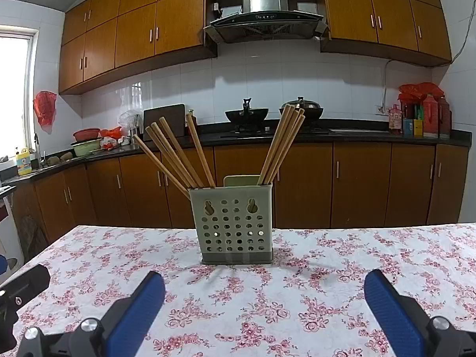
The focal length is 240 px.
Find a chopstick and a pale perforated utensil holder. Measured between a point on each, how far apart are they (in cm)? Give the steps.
Chopstick: at (289, 108), depth ~ 29.4 cm
Pale perforated utensil holder: at (232, 215), depth ~ 38.8 cm
Gap across the image ~ 16.4 cm
Depth gap = 38.8 - 29.4 = 9.4 cm
Total distance = sqrt(gap across the image**2 + depth gap**2) = sqrt(16.4**2 + 9.4**2) = 18.9 cm
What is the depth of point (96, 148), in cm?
186.8
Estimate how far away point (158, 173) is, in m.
1.571
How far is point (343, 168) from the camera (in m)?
1.508
